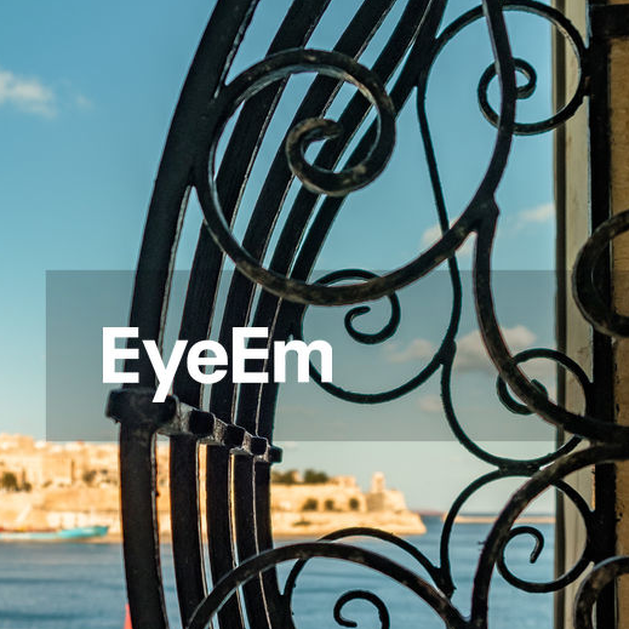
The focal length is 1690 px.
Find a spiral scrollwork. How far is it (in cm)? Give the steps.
Location: (301, 163)
Edge pixels: (279, 293), (315, 49)
Size in the image = √((315 - 279)² + (293 - 49)²) = 247 px
Real size ≈ 15.1 cm
Depth = focal length · real size / size in the image = 1690 · 15.1 / 247 = 103.3 cm
